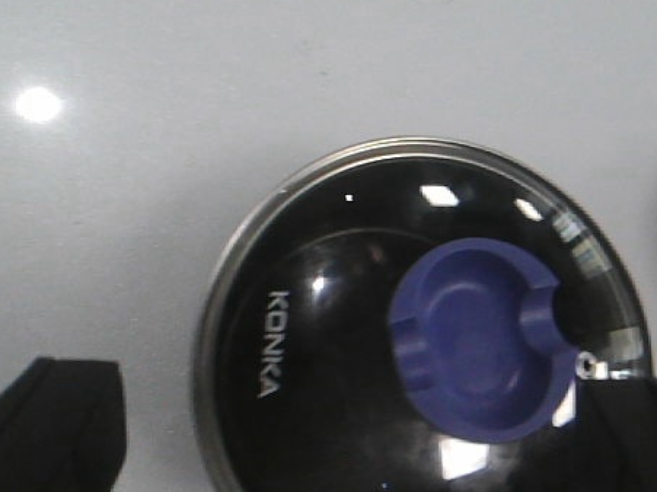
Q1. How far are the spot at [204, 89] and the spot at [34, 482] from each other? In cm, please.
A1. 30.9 centimetres

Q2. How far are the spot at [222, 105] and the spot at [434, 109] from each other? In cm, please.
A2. 11.4 centimetres

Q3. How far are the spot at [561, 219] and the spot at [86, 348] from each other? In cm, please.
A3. 21.5 centimetres

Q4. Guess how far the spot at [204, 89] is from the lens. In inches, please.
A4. 14.6 inches

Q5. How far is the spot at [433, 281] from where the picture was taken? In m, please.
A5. 0.222 metres

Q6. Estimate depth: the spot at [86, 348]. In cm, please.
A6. 32.8 centimetres

